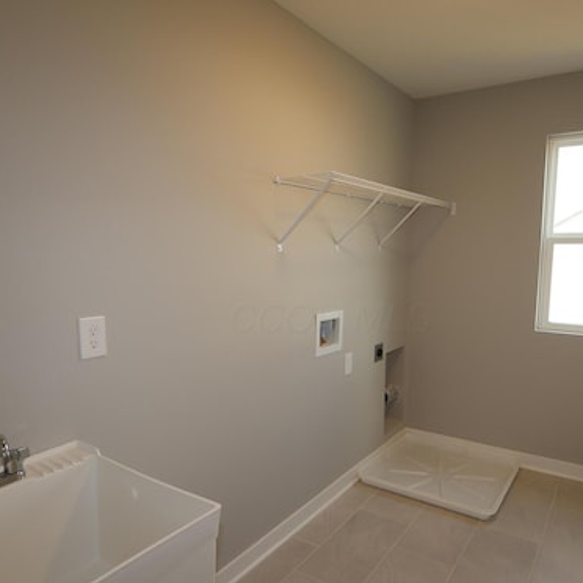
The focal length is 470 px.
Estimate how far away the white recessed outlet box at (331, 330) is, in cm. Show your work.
Edges: (329, 311), (329, 353)
Actual size ≈ 23.6 cm
Size in the image = 353 - 311 = 42 px
Distance = focal length × actual size / size in the image = 470 × 23.6 / 42 = 264.1 cm
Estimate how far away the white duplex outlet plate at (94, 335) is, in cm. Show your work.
Edges: (92, 316), (92, 358)
Actual size ≈ 13.4 cm
Size in the image = 358 - 316 = 42 px
Distance = focal length × actual size / size in the image = 470 × 13.4 / 42 = 150.0 cm
